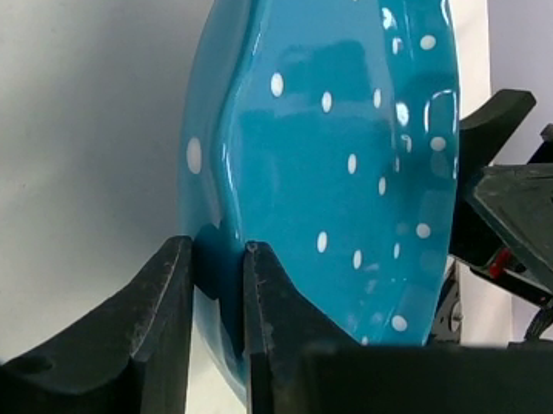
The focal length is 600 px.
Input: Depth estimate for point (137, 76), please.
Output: 9.2 in
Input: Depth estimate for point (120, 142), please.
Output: 9.1 in
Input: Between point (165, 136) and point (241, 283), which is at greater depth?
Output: point (165, 136)
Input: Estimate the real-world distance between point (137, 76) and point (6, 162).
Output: 2.6 in
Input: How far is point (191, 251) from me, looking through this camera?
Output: 5.4 in
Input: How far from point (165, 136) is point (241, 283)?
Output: 5.2 in
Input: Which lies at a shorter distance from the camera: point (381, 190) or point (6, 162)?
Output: point (6, 162)
